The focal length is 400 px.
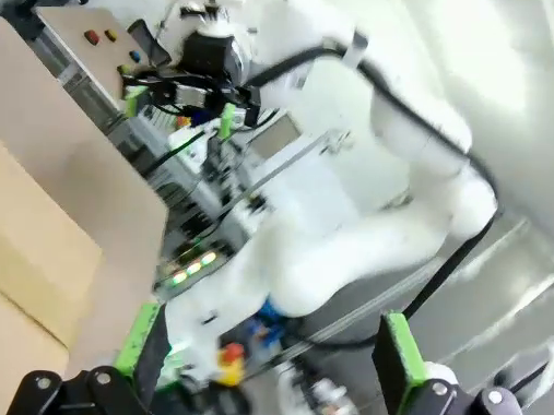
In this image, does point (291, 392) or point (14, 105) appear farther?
point (291, 392)

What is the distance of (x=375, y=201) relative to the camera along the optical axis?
3.61m

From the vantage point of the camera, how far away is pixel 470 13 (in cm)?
220.5

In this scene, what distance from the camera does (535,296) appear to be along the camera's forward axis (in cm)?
255.2

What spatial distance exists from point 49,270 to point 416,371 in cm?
30.7

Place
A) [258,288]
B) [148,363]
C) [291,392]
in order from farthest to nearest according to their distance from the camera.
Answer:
[291,392] > [258,288] > [148,363]

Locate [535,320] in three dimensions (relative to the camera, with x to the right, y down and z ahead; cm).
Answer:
(195.3, 82.2, 244.4)

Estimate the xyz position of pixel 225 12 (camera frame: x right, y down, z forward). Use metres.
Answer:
(-0.062, -0.246, 0.456)

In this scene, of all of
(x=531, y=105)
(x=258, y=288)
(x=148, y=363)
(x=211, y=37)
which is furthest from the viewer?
(x=531, y=105)

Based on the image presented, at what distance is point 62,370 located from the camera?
249mm

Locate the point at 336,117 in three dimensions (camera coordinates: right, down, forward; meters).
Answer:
(0.482, -0.730, 3.143)

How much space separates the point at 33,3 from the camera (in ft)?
7.12

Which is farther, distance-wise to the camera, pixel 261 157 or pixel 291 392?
pixel 261 157

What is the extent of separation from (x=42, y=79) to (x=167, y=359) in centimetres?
61.7

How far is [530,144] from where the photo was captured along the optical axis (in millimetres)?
2482

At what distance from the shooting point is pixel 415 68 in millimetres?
3165

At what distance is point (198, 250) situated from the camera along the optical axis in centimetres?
221.9

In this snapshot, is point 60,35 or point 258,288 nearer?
point 258,288

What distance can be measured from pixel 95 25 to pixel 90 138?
1.35m

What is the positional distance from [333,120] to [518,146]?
1.51 meters

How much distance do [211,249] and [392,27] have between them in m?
2.31

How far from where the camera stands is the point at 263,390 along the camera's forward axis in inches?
40.52

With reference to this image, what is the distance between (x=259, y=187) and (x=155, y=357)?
1.74 m
